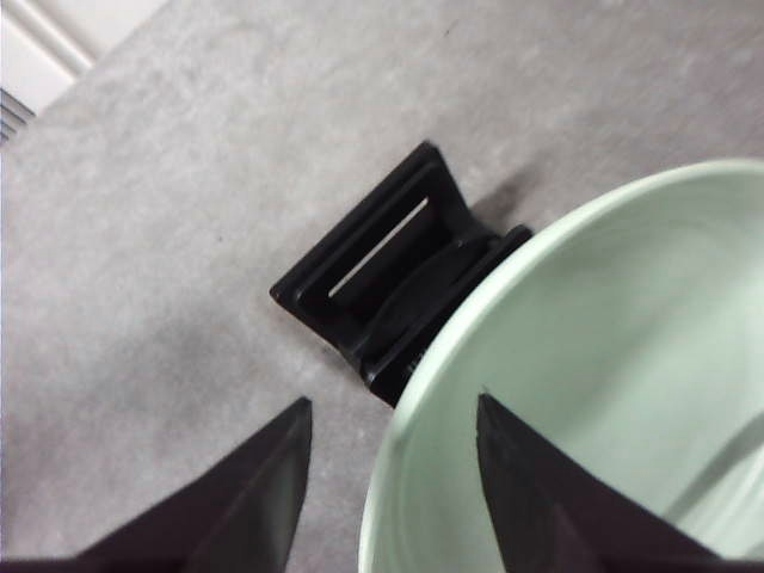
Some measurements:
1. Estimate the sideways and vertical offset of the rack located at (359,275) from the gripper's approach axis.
1.8 centimetres to the left / 2.8 centimetres down
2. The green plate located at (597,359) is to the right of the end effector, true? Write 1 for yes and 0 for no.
1
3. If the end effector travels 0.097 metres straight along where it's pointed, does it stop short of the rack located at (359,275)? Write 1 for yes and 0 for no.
1
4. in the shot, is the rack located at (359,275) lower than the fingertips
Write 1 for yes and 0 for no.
0
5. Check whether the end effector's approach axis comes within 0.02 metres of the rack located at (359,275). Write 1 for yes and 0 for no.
0
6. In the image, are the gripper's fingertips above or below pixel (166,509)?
above
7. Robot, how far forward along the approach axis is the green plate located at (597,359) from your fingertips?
4.9 centimetres
